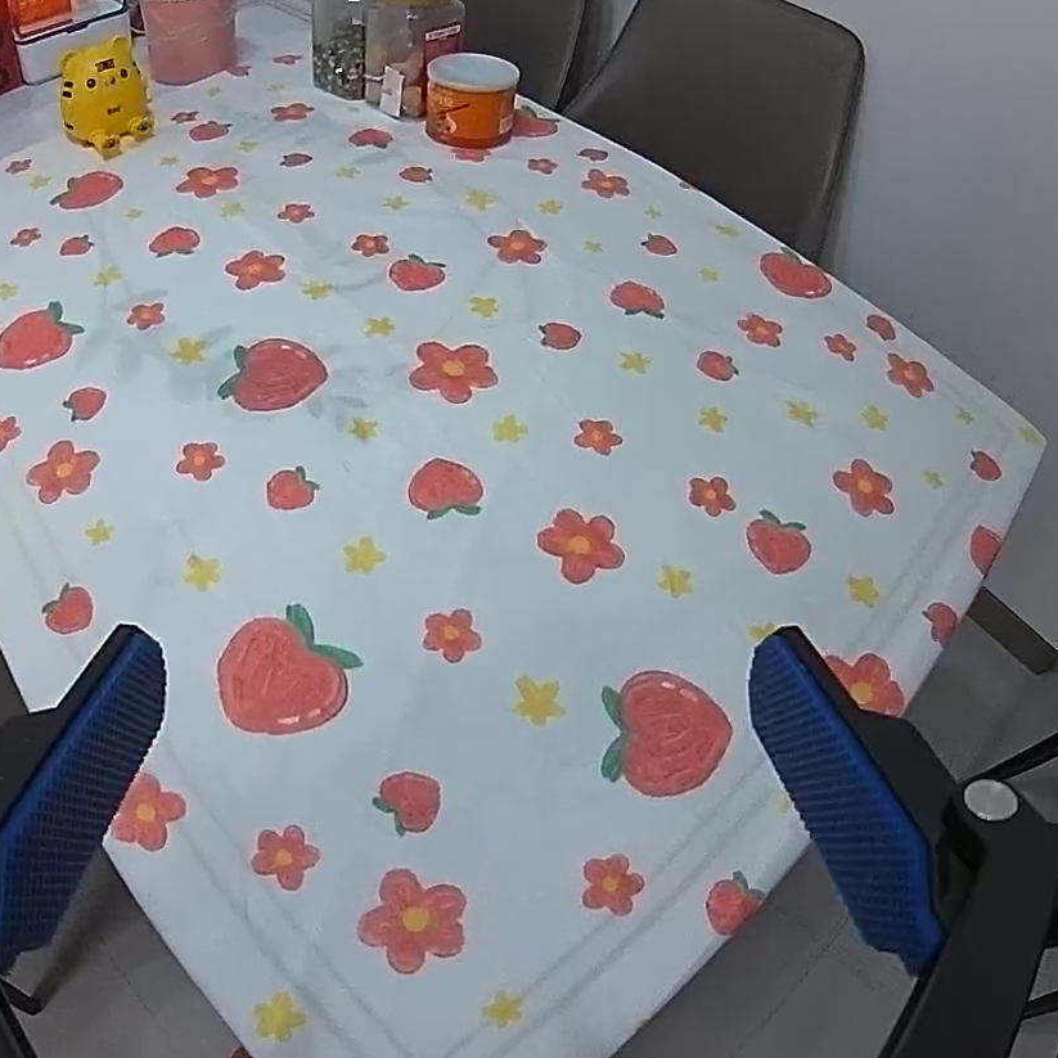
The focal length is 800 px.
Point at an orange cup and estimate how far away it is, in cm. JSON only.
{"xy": [468, 103], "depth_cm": 83.4}
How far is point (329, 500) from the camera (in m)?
0.534
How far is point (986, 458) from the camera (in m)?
0.603
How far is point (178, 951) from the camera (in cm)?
32.7
